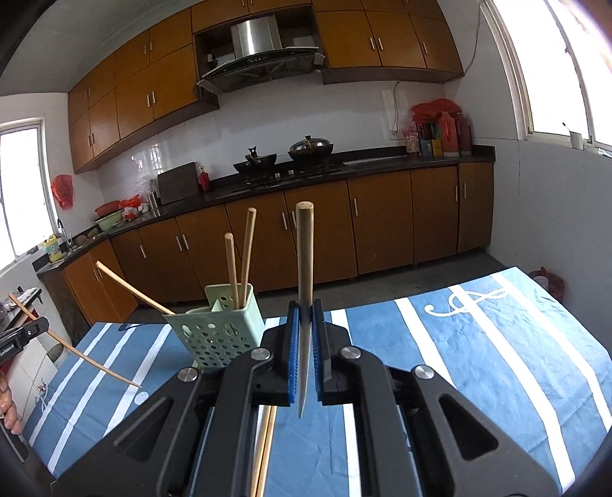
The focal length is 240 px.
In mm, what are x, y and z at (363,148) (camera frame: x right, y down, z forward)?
(473, -826, 1785)

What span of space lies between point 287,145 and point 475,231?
5.357 feet

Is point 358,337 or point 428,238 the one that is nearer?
point 358,337

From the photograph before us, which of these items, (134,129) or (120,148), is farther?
(120,148)

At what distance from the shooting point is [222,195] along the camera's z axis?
1440 millimetres

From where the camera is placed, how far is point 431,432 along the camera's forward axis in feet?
0.128

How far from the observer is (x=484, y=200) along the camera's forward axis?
1.356 meters

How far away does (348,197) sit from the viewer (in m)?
1.386

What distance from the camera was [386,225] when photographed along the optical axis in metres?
1.457

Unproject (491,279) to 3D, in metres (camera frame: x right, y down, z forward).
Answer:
(0.431, 0.072, 0.421)

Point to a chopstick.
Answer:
(304, 259)

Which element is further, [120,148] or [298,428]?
[120,148]

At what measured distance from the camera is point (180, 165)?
178.2 cm

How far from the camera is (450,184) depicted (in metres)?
1.326

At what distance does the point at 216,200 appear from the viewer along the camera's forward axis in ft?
4.538

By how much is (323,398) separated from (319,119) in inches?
77.45

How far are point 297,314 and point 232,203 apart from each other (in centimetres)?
139.2

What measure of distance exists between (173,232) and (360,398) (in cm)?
168.5
